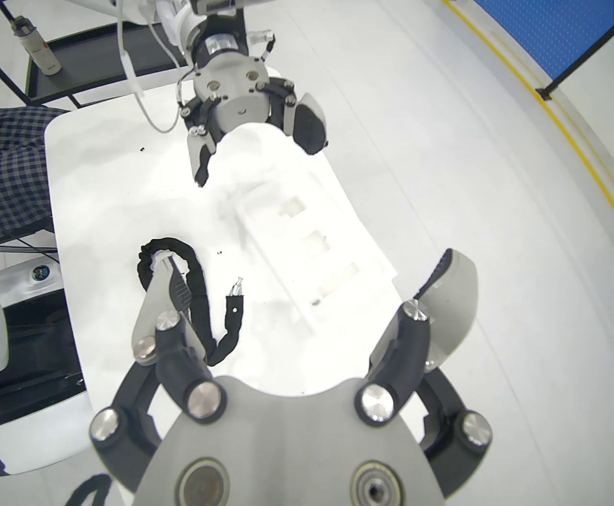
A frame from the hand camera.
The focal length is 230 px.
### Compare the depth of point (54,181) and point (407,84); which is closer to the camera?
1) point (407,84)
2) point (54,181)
2) point (54,181)

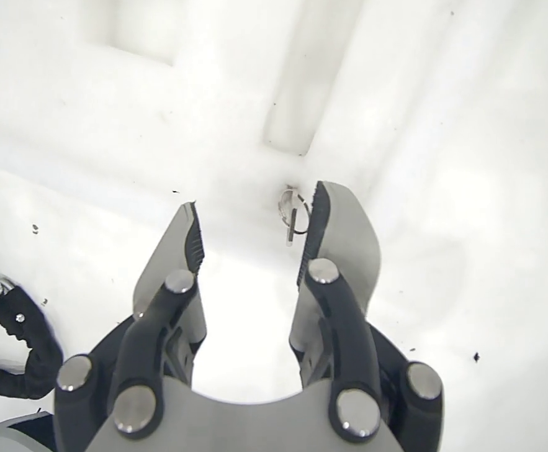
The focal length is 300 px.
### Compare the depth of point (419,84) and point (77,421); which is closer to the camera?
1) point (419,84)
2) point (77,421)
2) point (77,421)

